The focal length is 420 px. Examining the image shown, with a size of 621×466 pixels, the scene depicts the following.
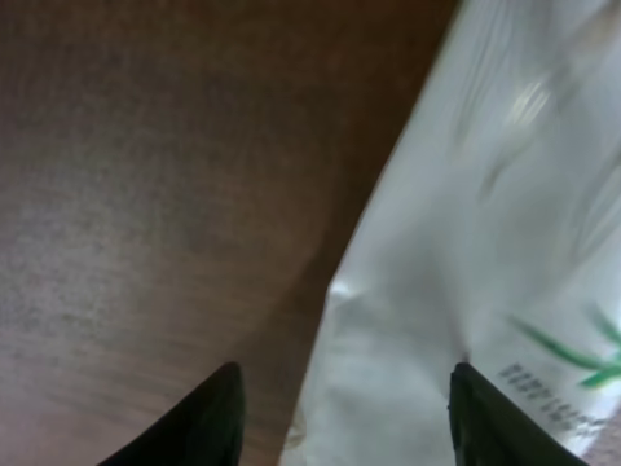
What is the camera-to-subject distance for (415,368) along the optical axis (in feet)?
0.412

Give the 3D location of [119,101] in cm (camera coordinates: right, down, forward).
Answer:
(-5.0, -3.5, 11.4)

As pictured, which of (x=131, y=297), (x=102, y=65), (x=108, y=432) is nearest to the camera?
(x=102, y=65)

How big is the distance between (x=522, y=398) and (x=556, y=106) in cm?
8.3

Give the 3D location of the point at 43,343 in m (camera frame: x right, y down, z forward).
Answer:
(-0.096, 0.040, 0.160)

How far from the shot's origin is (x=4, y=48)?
4.57 inches

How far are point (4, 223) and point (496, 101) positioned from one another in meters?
0.150

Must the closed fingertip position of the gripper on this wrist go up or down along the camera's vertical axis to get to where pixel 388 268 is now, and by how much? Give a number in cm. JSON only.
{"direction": "up", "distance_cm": 2.5}

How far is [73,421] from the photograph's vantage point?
0.174 meters

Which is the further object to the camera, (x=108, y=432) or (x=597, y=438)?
(x=108, y=432)

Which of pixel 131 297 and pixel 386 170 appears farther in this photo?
pixel 131 297

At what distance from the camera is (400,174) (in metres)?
0.105

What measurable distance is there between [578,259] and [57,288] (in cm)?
15.9

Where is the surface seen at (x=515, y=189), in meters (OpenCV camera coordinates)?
(0.051, -0.011, 0.100)

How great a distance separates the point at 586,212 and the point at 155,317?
0.130 meters

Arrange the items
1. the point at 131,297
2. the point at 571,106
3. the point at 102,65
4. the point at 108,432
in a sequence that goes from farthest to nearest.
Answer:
the point at 108,432 > the point at 131,297 > the point at 102,65 > the point at 571,106

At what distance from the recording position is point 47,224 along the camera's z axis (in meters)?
0.137

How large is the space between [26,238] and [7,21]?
0.210 feet

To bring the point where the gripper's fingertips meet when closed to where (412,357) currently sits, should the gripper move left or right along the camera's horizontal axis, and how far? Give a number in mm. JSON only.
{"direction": "right", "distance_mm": 23}

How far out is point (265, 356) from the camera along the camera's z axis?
13.7 cm

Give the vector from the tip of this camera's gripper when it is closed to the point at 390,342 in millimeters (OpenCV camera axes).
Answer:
(16, -2, 30)

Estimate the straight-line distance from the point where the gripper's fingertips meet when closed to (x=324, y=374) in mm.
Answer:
39

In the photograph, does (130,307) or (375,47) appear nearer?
(375,47)

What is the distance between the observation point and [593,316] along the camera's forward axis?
10.3 centimetres

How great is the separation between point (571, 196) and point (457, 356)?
2.17 inches

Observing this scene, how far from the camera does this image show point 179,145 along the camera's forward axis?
0.378 feet

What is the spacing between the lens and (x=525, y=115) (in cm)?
9.4
